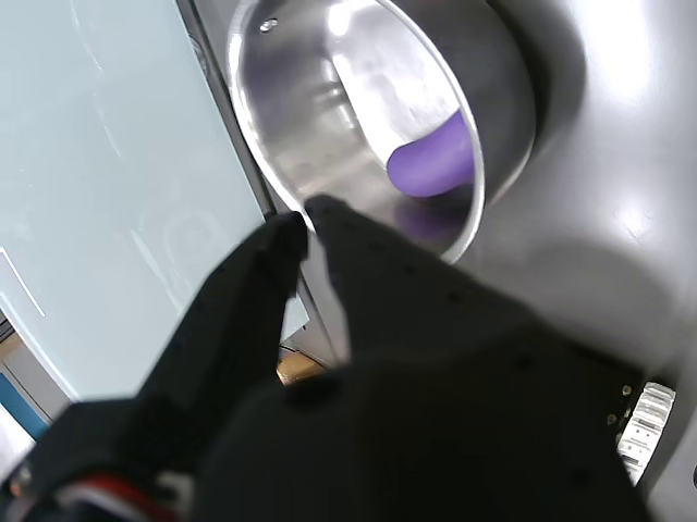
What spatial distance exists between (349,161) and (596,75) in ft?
0.705

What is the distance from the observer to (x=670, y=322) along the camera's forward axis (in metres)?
0.272

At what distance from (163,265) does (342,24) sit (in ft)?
1.196

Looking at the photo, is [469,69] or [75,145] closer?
[469,69]

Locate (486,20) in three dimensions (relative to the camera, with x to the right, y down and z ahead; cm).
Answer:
(8.5, -14.0, 22.7)

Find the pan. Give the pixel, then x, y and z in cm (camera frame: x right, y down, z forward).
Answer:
(300, 141), at (-3.0, -9.9, 36.9)

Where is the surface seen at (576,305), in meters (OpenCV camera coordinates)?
(0.194, 0.033, 0.339)

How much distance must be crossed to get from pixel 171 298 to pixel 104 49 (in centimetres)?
32.5

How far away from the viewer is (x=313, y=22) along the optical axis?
31.7cm

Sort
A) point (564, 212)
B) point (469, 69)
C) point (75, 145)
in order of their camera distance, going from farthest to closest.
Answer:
1. point (75, 145)
2. point (564, 212)
3. point (469, 69)

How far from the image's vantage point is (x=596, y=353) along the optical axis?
1.136 feet

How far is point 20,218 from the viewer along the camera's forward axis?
1.391ft

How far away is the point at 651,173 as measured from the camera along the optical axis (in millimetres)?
234

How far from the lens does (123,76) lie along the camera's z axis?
464mm

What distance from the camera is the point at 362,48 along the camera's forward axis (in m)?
0.335

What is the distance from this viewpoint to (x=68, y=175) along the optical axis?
17.73 inches

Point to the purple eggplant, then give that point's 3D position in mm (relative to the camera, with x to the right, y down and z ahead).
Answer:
(433, 162), at (68, -72, 322)

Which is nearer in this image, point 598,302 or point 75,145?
point 598,302

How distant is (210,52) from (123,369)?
41.2cm
